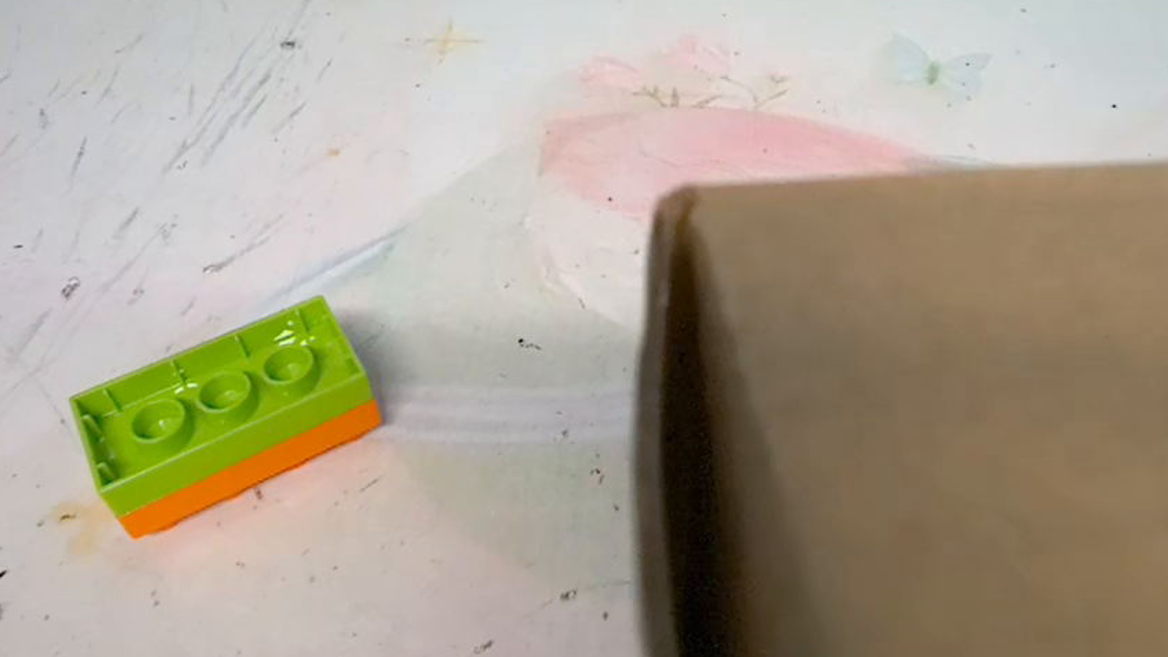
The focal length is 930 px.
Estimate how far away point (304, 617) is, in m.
0.225
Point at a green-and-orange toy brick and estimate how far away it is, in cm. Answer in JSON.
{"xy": [246, 405], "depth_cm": 23.7}
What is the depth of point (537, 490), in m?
0.249
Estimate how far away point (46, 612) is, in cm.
22.5
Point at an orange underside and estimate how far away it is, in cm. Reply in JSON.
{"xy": [145, 520], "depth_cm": 23.0}
